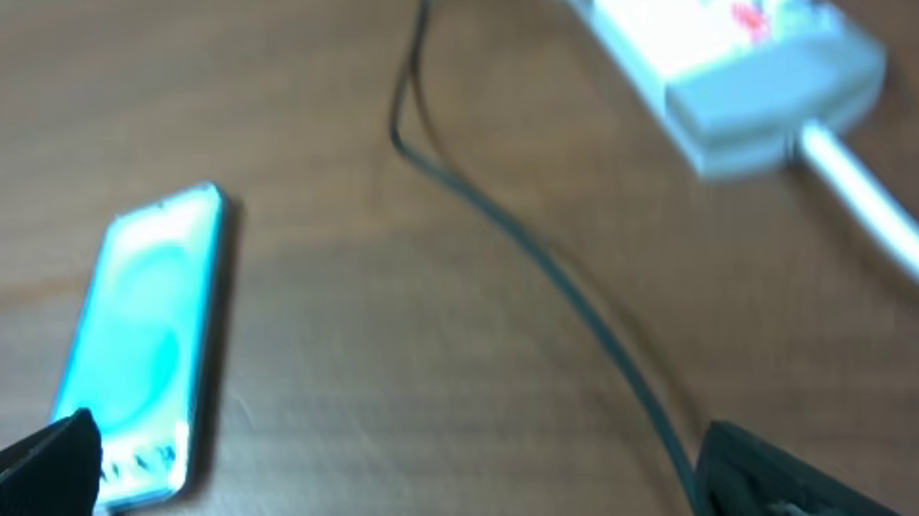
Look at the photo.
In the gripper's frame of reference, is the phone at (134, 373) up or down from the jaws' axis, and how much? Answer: Go 0.08 metres down.
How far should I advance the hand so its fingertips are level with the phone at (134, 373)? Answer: 0.12 metres along the approach axis.
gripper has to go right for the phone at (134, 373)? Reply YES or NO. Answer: NO
